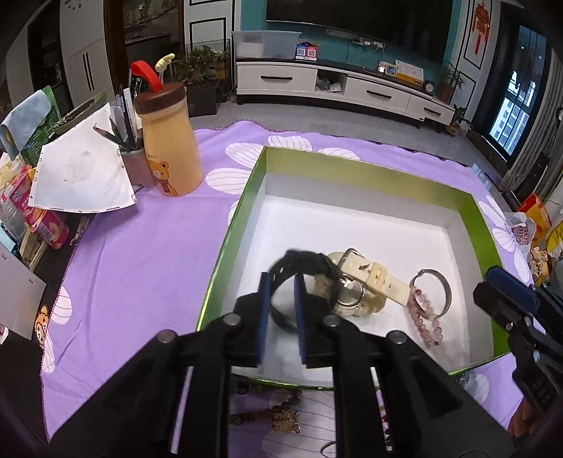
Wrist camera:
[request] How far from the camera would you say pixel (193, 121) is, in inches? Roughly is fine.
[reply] 53 in.
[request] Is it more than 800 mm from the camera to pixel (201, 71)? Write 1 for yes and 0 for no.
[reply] 1
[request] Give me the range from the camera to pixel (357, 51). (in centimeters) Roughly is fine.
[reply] 137 cm.
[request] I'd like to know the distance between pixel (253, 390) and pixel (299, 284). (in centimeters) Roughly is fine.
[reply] 11 cm.
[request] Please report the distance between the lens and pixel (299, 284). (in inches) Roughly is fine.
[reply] 4 in.
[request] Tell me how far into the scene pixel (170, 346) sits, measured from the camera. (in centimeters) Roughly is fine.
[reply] 6 cm.
